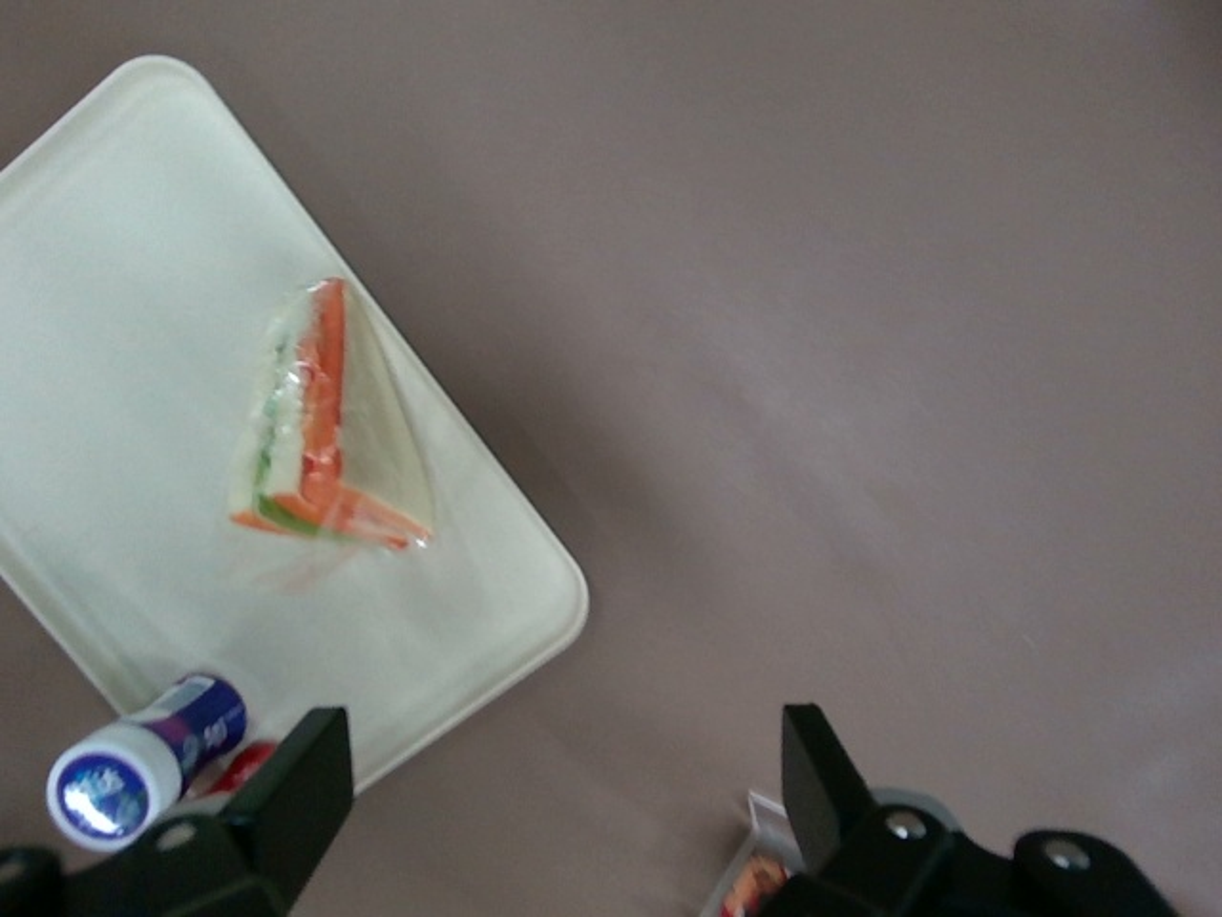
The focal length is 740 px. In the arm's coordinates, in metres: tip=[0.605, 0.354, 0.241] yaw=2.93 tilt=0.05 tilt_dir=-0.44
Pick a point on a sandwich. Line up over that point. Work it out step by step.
Sandwich: at (316, 421)
Where the gripper would land: (625, 502)
Error right in the picture ≈ -0.134 m
Error up in the picture ≈ 0.052 m
Picture right, in the arm's axes = (cos(yaw), sin(yaw)) = (cos(2.93), sin(2.93)) = (-0.978, 0.210)
Picture up, in the arm's axes = (-sin(yaw), cos(yaw)) = (-0.210, -0.978)
Move = error right · picture right + error up · picture up = -0.134 · (-0.978, 0.210) + 0.052 · (-0.210, -0.978) = (0.120, -0.079) m
Target = tip + move = (0.605, 0.354) + (0.120, -0.079) = (0.725, 0.275) m
Distance to move = √(0.120² + (-0.079)²) = 0.144 m
Lined up to begin with (within 0.02 m)? 0.144 ≥ 0.02, so no
